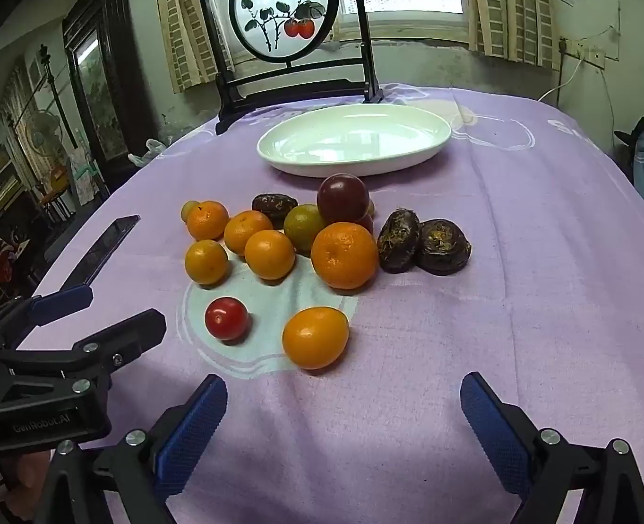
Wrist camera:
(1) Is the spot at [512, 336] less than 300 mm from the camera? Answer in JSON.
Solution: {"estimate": true}
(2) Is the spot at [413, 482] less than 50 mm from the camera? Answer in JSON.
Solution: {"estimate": false}
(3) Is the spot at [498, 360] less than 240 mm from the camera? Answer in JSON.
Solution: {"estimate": true}
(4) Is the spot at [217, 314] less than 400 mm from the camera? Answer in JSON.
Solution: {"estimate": true}
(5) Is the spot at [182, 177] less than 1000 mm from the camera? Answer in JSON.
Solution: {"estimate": true}
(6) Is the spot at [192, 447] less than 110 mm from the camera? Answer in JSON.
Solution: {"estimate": true}
